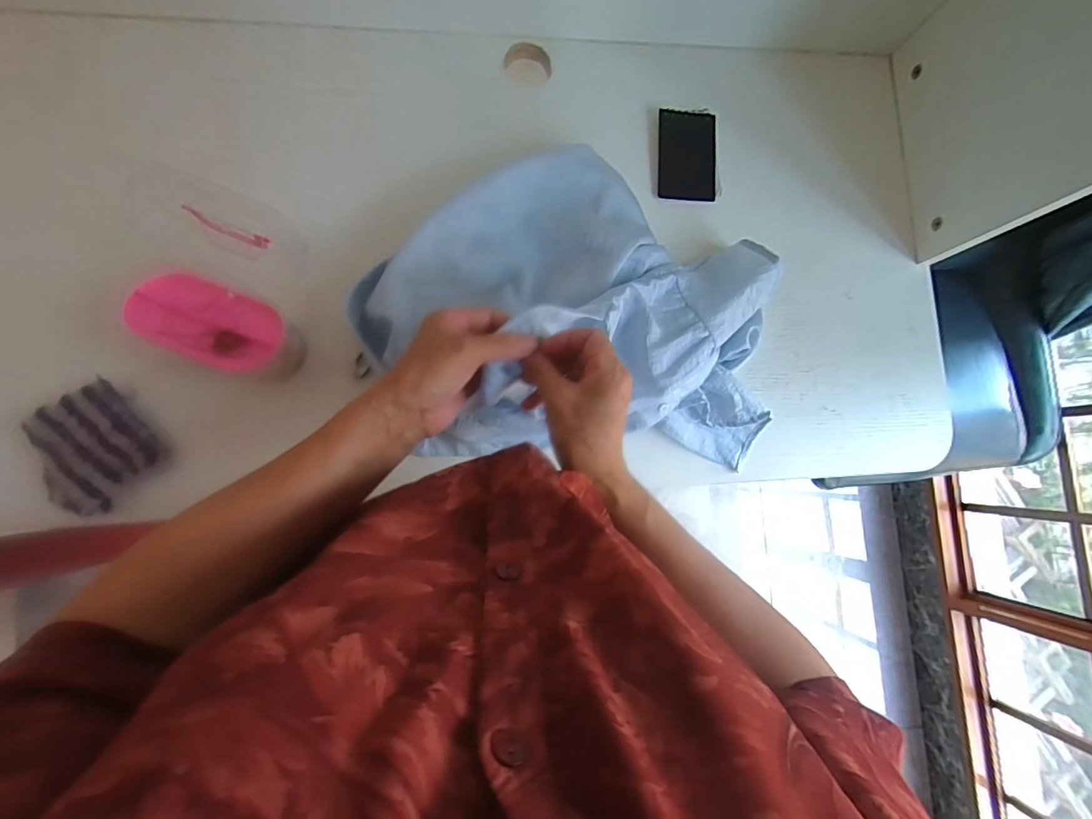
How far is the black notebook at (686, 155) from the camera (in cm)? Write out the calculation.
Endpoints: (689, 111), (687, 201)
Physical size: about 10.6 cm
Apparent size = sqrt((689 - 687)^2 + (201 - 111)^2) = 90 px
Focal length: about 500 px
Depth = focal length * physical size / apparent size = 500 * 10.6 / 90 = 58.9 cm
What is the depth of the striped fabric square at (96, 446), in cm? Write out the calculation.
Endpoints: (50, 501), (148, 417)
Physical size: about 11.8 cm
Apparent size = sqrt((148 - 50)^2 + (501 - 417)^2) = 129 px
Depth = focal length * physical size / apparent size = 500 * 11.8 / 129 = 45.7 cm
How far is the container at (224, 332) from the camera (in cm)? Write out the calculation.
Endpoints: (130, 292), (303, 361)
Physical size: about 17.4 cm
Apparent size = sqrt((303 - 130)^2 + (361 - 292)^2) = 186 px
Depth = focal length * physical size / apparent size = 500 * 17.4 / 186 = 46.8 cm
